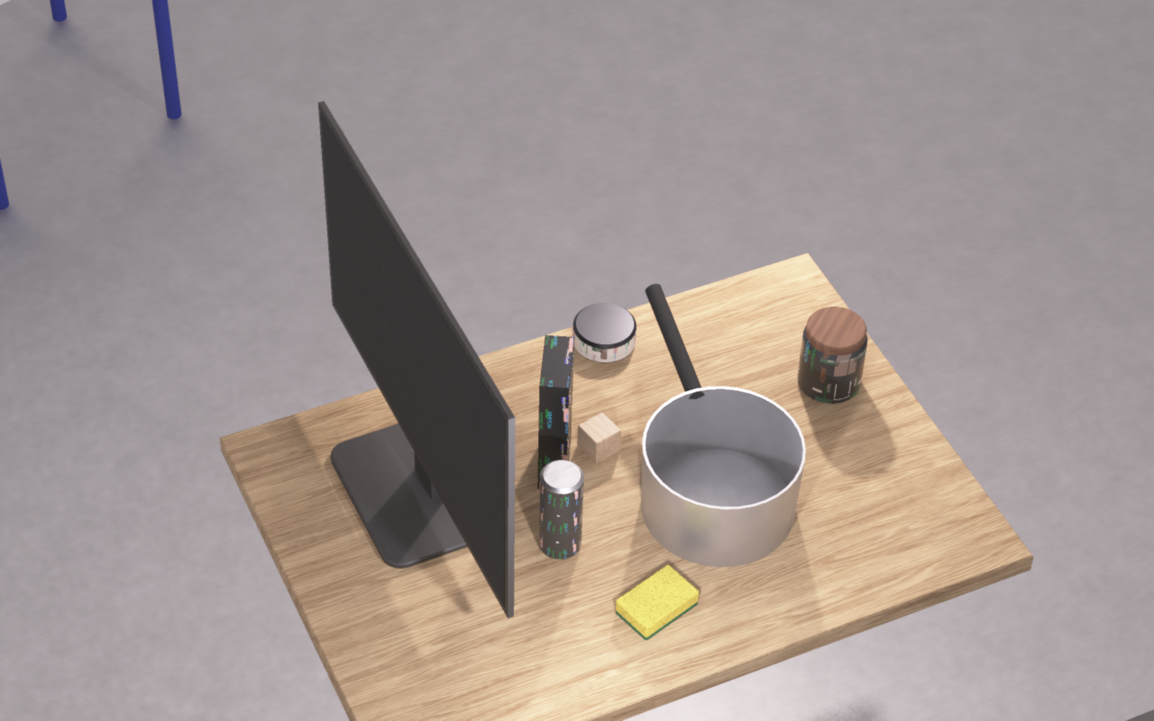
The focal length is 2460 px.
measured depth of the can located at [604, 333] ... 3.25 meters
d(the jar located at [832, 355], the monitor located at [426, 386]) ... 0.57 meters
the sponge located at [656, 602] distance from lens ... 2.95 meters
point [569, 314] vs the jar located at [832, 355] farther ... point [569, 314]
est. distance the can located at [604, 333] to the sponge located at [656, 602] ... 0.45 meters
